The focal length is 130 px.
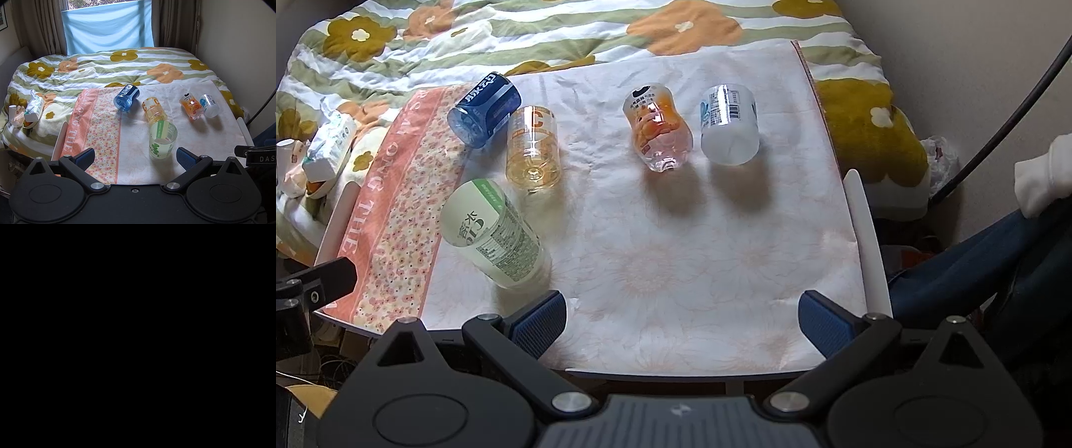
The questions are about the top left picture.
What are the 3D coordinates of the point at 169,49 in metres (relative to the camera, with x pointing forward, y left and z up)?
(1.224, -0.371, 0.762)

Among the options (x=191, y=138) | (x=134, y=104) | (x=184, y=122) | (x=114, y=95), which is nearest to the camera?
(x=191, y=138)

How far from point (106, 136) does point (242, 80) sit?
106.9 cm

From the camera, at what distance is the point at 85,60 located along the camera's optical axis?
108.1 cm

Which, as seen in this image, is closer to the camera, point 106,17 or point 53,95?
point 53,95

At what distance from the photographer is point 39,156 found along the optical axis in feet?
2.038

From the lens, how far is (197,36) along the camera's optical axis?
3.840 feet

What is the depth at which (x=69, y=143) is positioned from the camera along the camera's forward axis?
368 mm

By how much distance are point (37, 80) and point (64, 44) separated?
0.709 m

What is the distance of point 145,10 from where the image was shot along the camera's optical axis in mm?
1129

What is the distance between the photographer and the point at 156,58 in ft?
3.528

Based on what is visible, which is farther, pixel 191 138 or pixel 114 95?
pixel 114 95

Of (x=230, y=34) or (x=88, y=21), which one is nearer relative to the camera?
(x=230, y=34)

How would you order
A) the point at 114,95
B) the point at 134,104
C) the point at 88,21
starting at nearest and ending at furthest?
the point at 134,104, the point at 114,95, the point at 88,21

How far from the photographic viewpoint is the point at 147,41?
1.470 metres

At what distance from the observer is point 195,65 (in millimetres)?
999

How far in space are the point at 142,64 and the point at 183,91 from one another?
0.624 metres

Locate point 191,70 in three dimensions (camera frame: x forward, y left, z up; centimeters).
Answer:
(94.5, -46.9, 40.7)

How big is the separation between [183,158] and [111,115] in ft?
1.157

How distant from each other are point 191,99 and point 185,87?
0.506 ft

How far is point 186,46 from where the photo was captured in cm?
134.6

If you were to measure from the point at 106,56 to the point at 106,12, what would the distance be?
0.667m

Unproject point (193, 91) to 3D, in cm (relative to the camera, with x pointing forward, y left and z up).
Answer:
(51.3, -25.6, 12.3)
